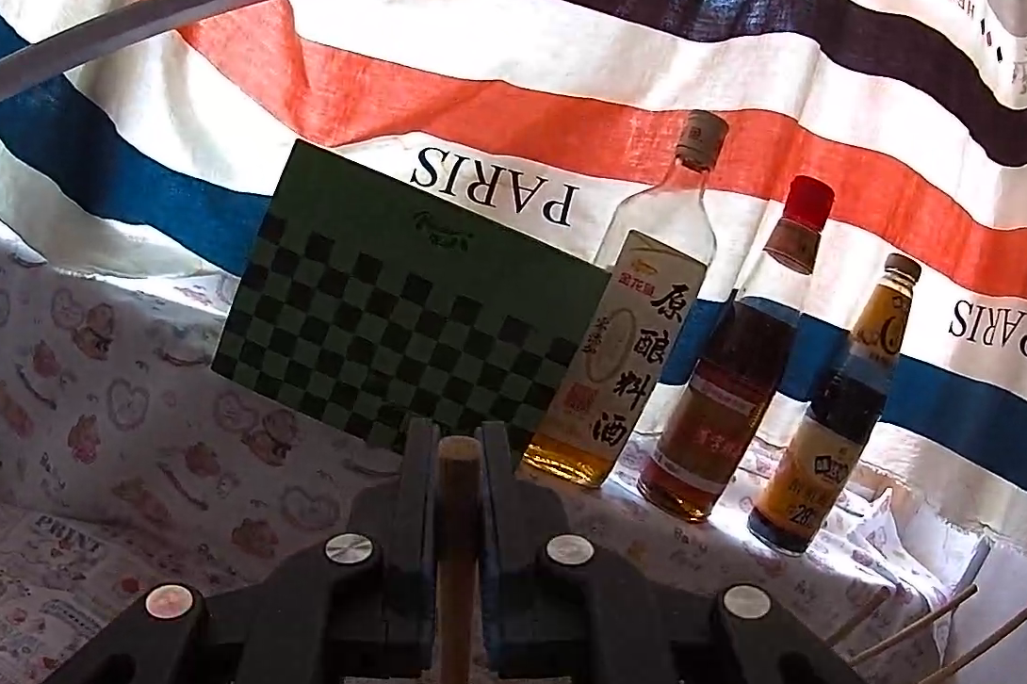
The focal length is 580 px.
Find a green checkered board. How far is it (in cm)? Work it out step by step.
Pixel: (394, 337)
Edge pixels: (251, 253), (557, 387)
Size in pixels = sqrt((557 - 251)**2 + (387 - 253)**2) = 334 px
Actual size ~ 17.1 cm
Depth = focal length * actual size / size in pixels = 580 * 17.1 / 334 = 29.7 cm
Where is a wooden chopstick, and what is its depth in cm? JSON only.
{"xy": [453, 620], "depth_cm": 10.3}
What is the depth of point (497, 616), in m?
0.07
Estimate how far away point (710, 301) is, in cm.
37.3
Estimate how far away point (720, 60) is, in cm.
38.2
